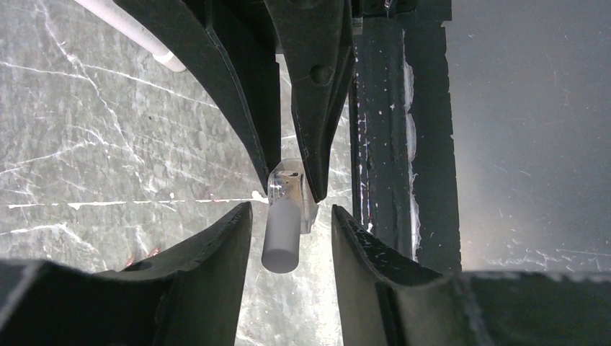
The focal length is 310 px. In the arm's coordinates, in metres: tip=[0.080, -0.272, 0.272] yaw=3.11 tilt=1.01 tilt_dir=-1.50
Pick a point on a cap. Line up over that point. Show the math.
Cap: at (281, 238)
Where the gripper would land: (292, 211)
Offset right in the image ~ 0.000 m
Offset up in the image ~ -0.011 m
Image right, in the arm's axes = (cos(yaw), sin(yaw)) = (cos(3.11), sin(3.11)) = (-1.000, 0.032)
Image up, in the arm's axes = (-sin(yaw), cos(yaw)) = (-0.032, -1.000)
Move = offset right * image right + offset up * image up = 0.000 * (-1.000, 0.032) + (-0.011) * (-0.032, -1.000) = (0.000, 0.011) m
Goal = tip + move = (0.080, -0.272) + (0.000, 0.011) = (0.080, -0.261) m
Length of the move = sqrt(0.000**2 + 0.011**2) = 0.011 m
Lined up before the move (within 0.02 m)? 0.011 < 0.02, so yes
